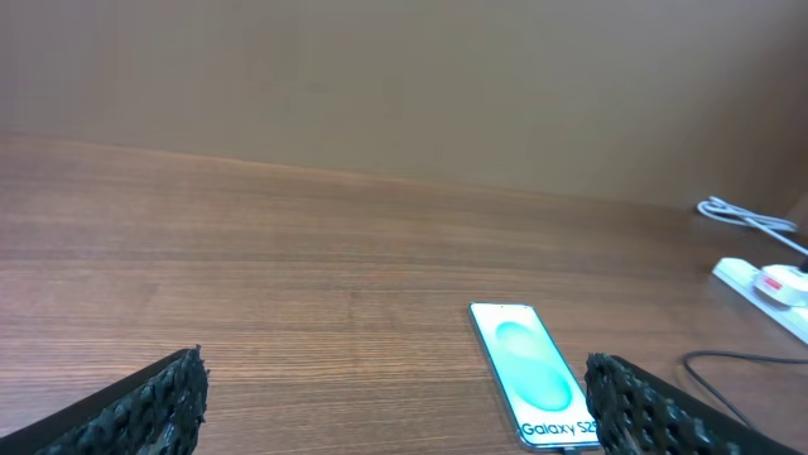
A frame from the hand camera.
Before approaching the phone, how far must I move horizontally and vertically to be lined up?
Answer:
4.3 in to the right, 7.4 in down.
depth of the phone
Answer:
About 12.7 in.
